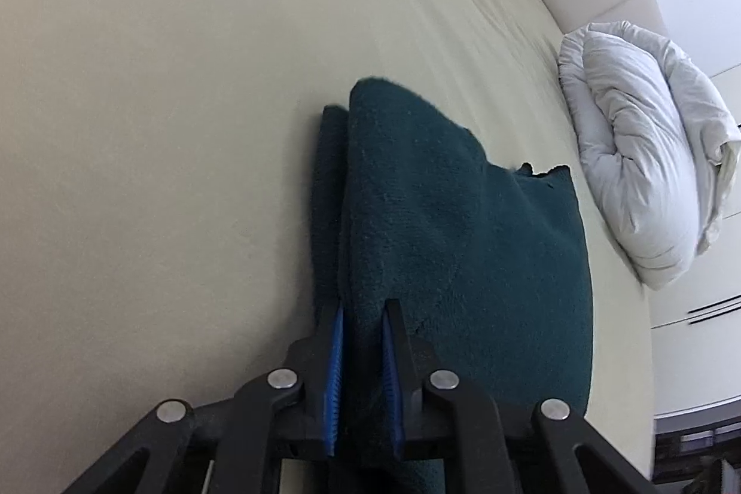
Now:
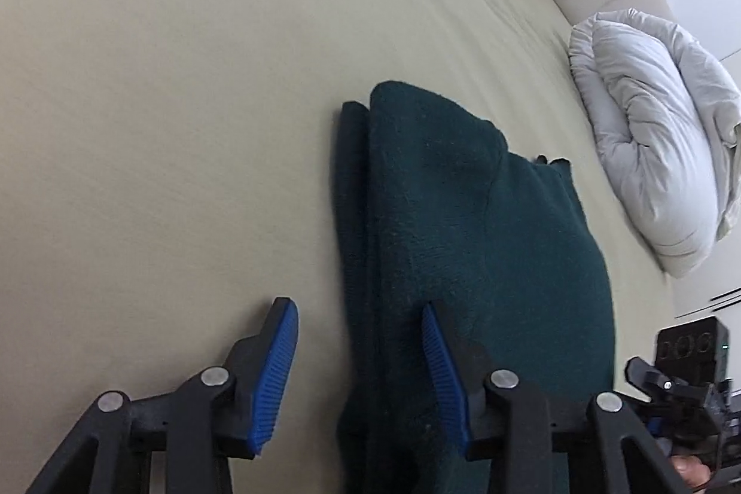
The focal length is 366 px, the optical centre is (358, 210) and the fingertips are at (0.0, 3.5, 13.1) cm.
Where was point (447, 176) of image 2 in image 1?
[424, 178]
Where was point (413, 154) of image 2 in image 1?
[392, 152]
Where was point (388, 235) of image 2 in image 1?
[360, 239]
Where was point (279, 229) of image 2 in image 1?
[254, 234]
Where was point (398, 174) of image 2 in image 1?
[376, 172]
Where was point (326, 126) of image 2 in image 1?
[306, 130]
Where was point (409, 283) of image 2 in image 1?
[378, 290]
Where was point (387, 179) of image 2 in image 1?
[364, 178]
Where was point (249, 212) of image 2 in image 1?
[226, 215]
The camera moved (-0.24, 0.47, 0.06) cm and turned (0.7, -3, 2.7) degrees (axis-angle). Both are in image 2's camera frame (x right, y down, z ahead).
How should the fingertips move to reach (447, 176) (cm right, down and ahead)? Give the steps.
Same point in image 1: (424, 178)
Lens distortion: small
Without the rotation = (424, 178) rotated by (-0.7, 3, -2.7) degrees = (442, 179)
Parallax in x = 442 - 447 = -5 px, too small to triangulate
Estimated depth: about 17.9 cm
Right of the camera = (x - centre x) * depth / focal length = (447 - 358) * 17.9 / 366 = 4.4 cm
Down from the camera = (y - centre y) * depth / focal length = (176 - 210) * 17.9 / 366 = -1.7 cm
From the fingertips = (right, down, depth) - fingertips = (4.4, -1.7, 17.9) - (0.0, 3.5, 13.1) = (4.4, -5.2, 4.8) cm
Would the fingertips close on that exact spot? no
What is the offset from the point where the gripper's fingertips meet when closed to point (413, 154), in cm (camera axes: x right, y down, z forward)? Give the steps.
Same point in image 1: (392, 152)
Lens distortion: small
Without the rotation = (392, 152) rotated by (-0.7, 3, -2.7) degrees = (409, 154)
Parallax in x = 409 - 413 = -4 px, too small to triangulate
Estimated depth: about 16.9 cm
Right of the camera = (x - centre x) * depth / focal length = (413 - 358) * 16.9 / 366 = 2.5 cm
Down from the camera = (y - centre y) * depth / focal length = (154 - 210) * 16.9 / 366 = -2.6 cm
From the fingertips = (right, down, depth) - fingertips = (2.5, -2.6, 16.9) - (0.0, 3.5, 13.1) = (2.5, -6.1, 3.8) cm
Would the fingertips close on that exact spot? no
